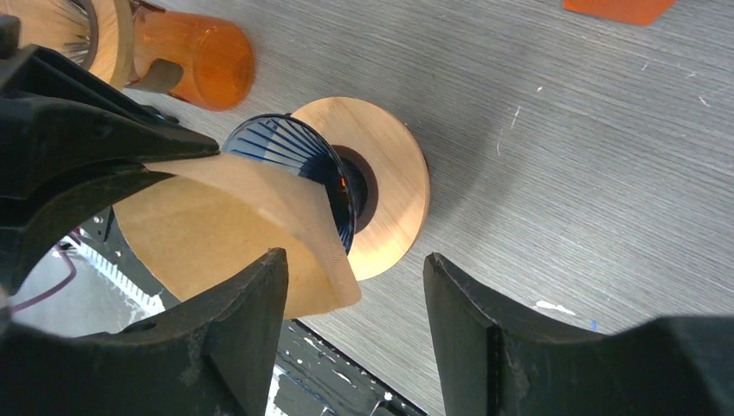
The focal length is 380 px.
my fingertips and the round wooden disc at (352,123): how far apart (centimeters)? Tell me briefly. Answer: About 11.1 centimetres straight-line.
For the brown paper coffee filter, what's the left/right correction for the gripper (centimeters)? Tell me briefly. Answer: Close to 4.5 centimetres left.
